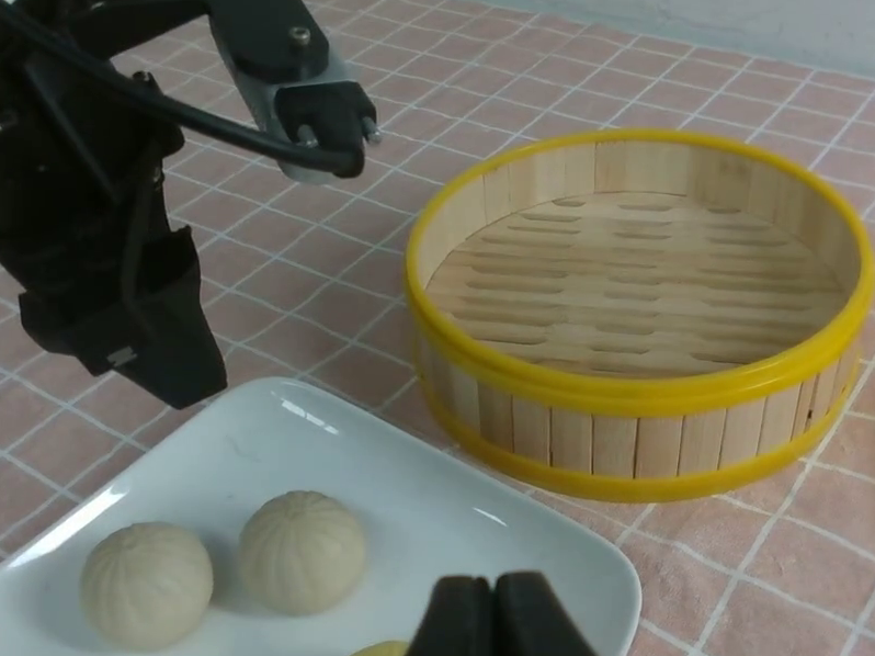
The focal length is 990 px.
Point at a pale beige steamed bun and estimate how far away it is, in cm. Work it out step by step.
Location: (147, 573)
Opposite edges: (80, 586), (213, 586)
Apparent size = 213 - 80 = 133 px
True size: about 5.0 cm
Depth = focal length * true size / apparent size = 990 * 5.0 / 133 = 37.2 cm
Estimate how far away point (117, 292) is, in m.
0.302
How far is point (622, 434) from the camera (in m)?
0.425
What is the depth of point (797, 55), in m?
0.779
